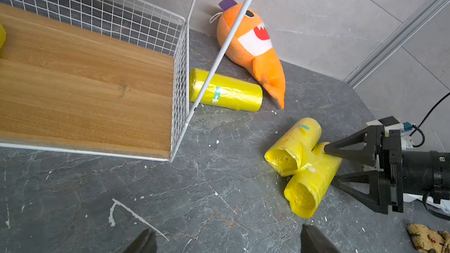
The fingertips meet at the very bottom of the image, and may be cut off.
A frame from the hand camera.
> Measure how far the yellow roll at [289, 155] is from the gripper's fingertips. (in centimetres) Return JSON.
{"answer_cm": 24.2}
